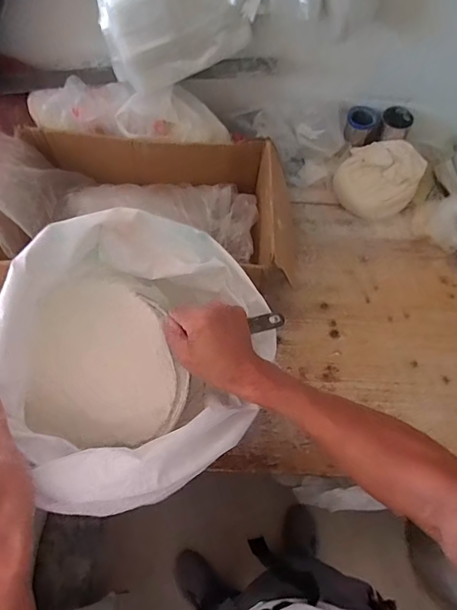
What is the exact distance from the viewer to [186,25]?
0.757 meters

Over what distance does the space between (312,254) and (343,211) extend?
148 mm

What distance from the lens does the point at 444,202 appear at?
3.158 feet

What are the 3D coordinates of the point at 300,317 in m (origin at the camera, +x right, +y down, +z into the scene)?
(0.160, 0.029, 0.942)

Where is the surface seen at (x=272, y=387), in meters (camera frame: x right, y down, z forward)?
(0.048, 0.090, 0.459)

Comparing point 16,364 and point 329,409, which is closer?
point 16,364

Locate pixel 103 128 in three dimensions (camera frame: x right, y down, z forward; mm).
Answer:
(-257, -361, 864)

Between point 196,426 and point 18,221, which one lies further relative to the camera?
point 18,221

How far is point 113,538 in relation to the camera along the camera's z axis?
51.54 inches

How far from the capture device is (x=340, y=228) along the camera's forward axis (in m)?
1.037

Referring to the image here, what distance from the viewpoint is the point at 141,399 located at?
50.3 cm

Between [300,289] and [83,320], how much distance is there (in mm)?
593

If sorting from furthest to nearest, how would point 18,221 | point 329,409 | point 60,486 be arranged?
point 18,221 → point 329,409 → point 60,486

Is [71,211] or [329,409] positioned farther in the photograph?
[71,211]

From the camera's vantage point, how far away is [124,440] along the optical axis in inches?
19.75

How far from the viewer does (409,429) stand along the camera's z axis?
0.445m

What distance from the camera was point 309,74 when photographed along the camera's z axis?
90.9 centimetres

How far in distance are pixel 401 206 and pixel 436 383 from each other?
438mm

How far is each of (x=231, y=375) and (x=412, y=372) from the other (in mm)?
582

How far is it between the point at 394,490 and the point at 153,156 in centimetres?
73.0

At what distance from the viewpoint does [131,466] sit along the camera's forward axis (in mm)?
405

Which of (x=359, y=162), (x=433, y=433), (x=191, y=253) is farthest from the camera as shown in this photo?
(x=359, y=162)

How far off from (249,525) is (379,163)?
44.52 inches
